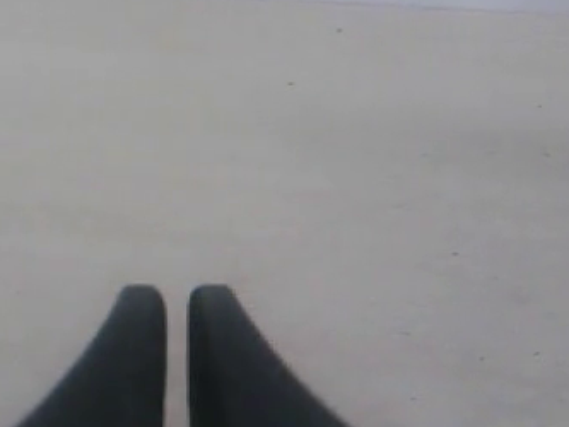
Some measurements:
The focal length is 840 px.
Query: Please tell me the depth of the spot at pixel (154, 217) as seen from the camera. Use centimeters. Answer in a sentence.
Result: Measured from the camera, the spot at pixel (154, 217) is 41.3 cm away.
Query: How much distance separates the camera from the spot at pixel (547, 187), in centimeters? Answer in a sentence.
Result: The depth of the spot at pixel (547, 187) is 47.8 cm.
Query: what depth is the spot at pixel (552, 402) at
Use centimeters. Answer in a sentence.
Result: The depth of the spot at pixel (552, 402) is 35.5 cm.
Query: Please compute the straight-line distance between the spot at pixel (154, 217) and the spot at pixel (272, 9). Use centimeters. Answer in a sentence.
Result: The 3D distance between the spot at pixel (154, 217) and the spot at pixel (272, 9) comes to 27.1 cm.
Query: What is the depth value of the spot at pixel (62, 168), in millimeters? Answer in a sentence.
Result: In camera coordinates, the spot at pixel (62, 168) has a depth of 437 mm.
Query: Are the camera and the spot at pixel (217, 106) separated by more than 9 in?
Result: yes
